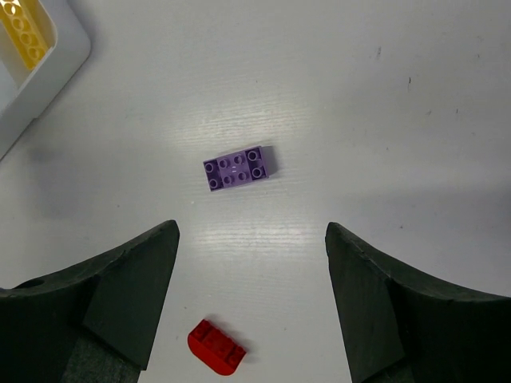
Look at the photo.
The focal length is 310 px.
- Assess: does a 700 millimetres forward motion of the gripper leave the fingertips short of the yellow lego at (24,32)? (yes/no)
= No.
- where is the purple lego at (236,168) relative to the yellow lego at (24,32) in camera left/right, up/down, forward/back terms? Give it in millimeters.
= 248 right / 160 down / 51 back
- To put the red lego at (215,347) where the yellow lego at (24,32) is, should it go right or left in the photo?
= left
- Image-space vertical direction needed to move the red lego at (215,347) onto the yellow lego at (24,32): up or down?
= up
